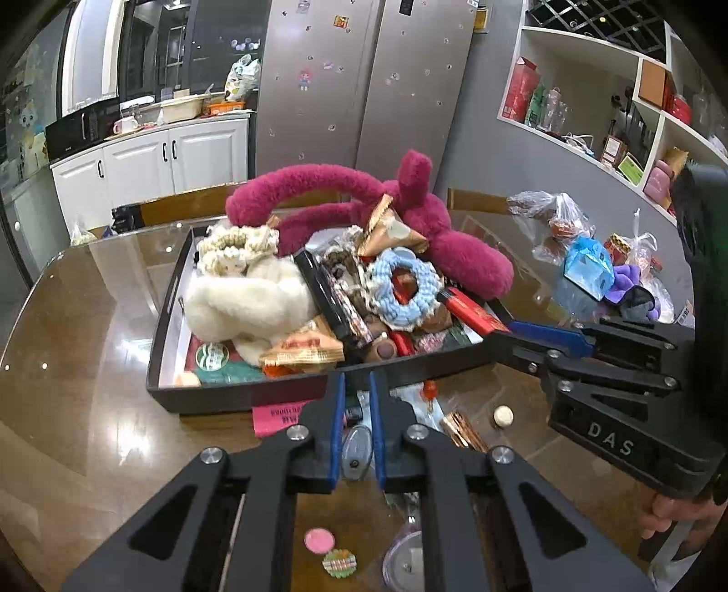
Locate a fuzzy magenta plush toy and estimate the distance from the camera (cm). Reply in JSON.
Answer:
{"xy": [410, 219], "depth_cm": 23.5}

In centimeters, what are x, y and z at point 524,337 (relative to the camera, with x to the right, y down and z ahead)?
(9.2, 1.8, 13.3)

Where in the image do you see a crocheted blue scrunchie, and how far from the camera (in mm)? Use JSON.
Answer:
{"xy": [405, 287], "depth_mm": 228}

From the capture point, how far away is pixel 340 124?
99.6cm

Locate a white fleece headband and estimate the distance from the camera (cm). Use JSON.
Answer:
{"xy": [246, 296], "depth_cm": 16.9}

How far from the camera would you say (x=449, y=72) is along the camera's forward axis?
901 mm

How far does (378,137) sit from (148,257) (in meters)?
1.104

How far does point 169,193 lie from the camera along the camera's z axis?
1250 mm

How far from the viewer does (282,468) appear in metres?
0.062

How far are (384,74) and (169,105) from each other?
1.130m

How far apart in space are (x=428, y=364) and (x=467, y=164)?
128.7 centimetres

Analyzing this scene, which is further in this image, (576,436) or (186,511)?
(576,436)

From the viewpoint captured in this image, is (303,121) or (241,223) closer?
(241,223)

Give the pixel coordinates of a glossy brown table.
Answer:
[91, 410]

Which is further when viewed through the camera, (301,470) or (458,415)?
(458,415)

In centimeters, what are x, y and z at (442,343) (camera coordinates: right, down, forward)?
(8.0, 3.5, 24.8)

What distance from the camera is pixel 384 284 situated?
0.203 m

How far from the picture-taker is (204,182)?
4.290 ft

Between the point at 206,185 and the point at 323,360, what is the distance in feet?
5.231

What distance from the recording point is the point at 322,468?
0.223 ft

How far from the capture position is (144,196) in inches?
46.48
